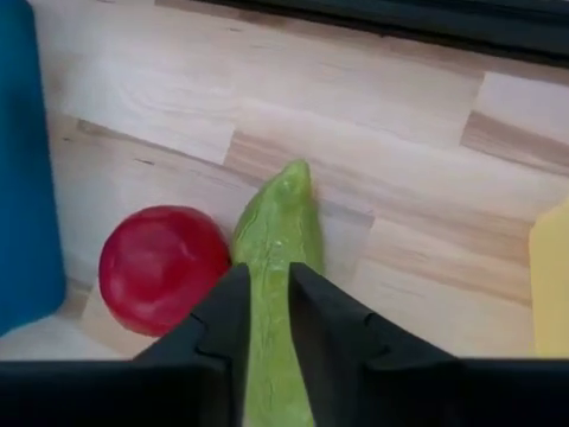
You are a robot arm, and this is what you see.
Quick sanity check: is the green cucumber near 279,235 closer than 0.03 m to the end effector tips? No
What's the remaining forward stroke to the red tomato near 165,255 (metres)? ~0.068 m
In this picture, the red tomato near 165,255 is left of the gripper or right? Left
